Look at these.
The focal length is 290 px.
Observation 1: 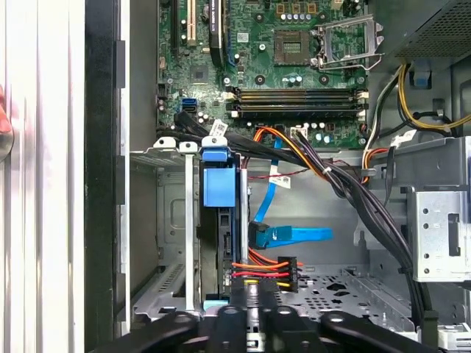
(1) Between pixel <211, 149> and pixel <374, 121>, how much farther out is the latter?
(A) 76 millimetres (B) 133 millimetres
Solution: B
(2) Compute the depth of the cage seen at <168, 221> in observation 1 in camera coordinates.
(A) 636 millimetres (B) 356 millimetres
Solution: B
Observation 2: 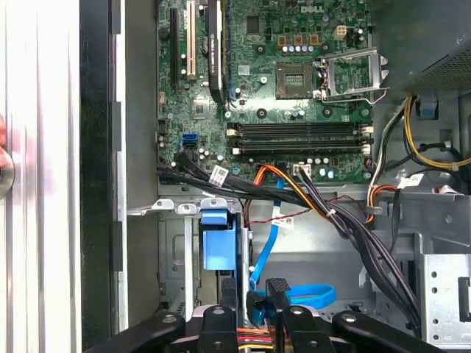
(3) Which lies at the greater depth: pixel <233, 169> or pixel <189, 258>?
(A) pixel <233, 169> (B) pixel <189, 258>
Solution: A
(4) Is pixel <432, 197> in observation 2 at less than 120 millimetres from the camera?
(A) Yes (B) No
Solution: B
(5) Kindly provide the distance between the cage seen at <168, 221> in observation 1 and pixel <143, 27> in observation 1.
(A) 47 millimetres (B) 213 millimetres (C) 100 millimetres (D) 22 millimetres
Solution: B
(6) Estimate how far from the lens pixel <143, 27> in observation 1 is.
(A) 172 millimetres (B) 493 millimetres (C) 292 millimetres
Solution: C
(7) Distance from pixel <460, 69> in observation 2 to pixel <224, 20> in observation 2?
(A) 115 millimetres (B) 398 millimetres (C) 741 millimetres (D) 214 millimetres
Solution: D
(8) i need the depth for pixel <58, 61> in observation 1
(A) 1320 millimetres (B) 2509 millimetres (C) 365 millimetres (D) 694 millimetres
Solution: C
